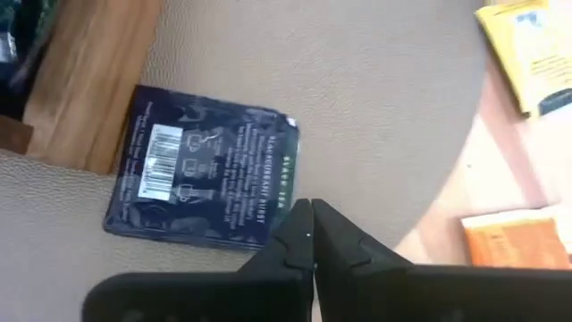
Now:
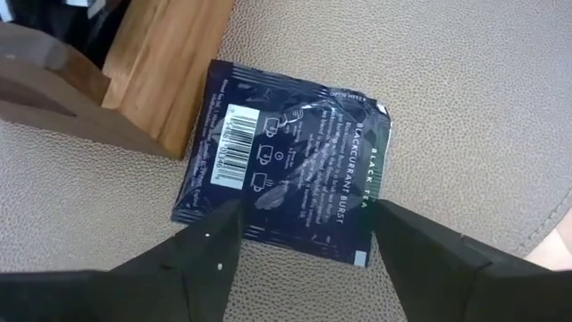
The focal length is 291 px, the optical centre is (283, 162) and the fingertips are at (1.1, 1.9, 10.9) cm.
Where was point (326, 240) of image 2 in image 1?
[249, 239]
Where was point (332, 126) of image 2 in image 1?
[249, 140]
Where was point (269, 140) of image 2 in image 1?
[192, 155]
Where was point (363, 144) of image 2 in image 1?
[276, 153]
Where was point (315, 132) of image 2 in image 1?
[233, 146]
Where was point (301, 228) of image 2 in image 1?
[226, 231]
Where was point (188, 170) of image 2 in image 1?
[116, 185]
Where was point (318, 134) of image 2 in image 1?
[236, 147]
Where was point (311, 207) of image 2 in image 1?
[234, 212]
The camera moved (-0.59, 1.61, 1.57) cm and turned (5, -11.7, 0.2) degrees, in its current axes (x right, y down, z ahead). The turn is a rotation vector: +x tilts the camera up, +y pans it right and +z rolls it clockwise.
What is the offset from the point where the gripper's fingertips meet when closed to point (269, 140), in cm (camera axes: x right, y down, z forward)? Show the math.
Same point in image 1: (192, 155)
Lens distortion: small
Without the rotation = (192, 155) rotated by (-5, 11.7, -0.2) degrees = (254, 180)
Parallax in y = 180 - 140 = 40 px
Pixels from centre = 180 - 162 = 18 px
Depth = (focal length · move down - pixels from centre · move ahead) / parallax = (291 · 1.61 - 18 · 1.57) / 40 = (468.51 - 28.26) / 40 = 440.25 / 40 = 11.0 cm
Right of the camera = (x - centre x) · depth / focal length = (269 - 283) · 11.0 / 291 = -0.5 cm
Down from the camera = (y - centre y) · depth / focal length = (140 - 162) · 11.0 / 291 = -0.8 cm
Offset = (right, down, depth) - fingertips = (-0.5, -0.8, 11.0) - (1.1, 1.9, 10.9) = (-1.6, -2.7, 0.1) cm
If I closed now, would that point be between the fingertips? no
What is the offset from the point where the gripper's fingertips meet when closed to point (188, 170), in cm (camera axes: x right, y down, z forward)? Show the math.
Same point in image 1: (116, 185)
Lens distortion: small
Without the rotation = (116, 185) rotated by (-5, 11.7, -0.2) degrees = (186, 208)
Parallax in y = 208 - 170 = 38 px
Pixels from centre = 208 - 162 = 46 px
Depth = (focal length · move down - pixels from centre · move ahead) / parallax = (291 · 1.61 - 46 · 1.57) / 38 = (468.51 - 72.22) / 38 = 396.29 / 38 = 10.4 cm
Right of the camera = (x - centre x) · depth / focal length = (188 - 283) · 10.4 / 291 = -3.4 cm
Down from the camera = (y - centre y) · depth / focal length = (170 - 162) · 10.4 / 291 = 0.3 cm
Offset = (right, down, depth) - fingertips = (-3.4, 0.3, 10.4) - (1.1, 1.9, 10.9) = (-4.5, -1.6, -0.5) cm
If I closed now, would that point be between the fingertips? maybe
